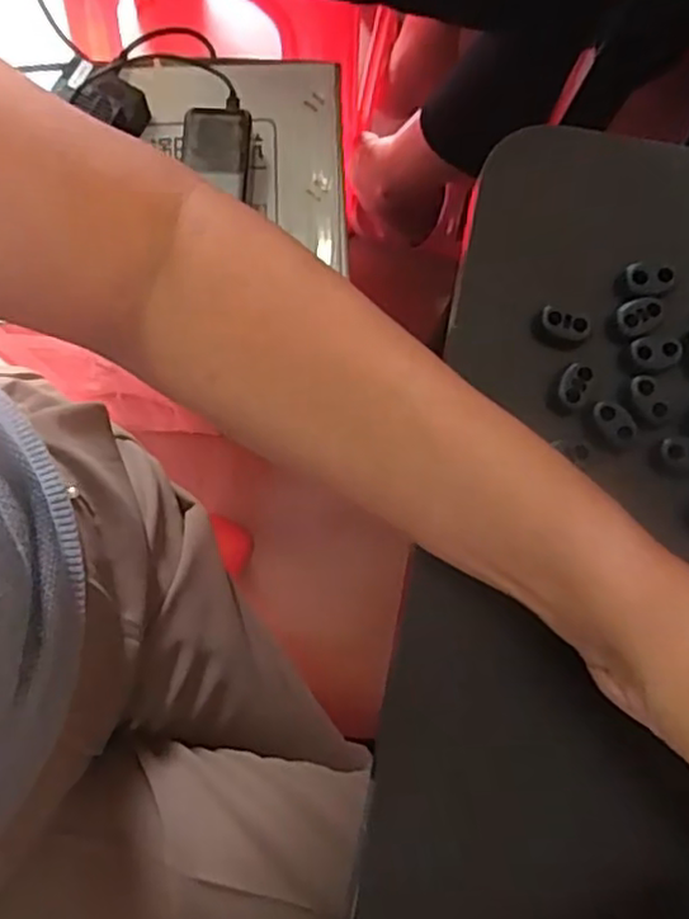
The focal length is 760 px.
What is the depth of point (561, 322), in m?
0.304
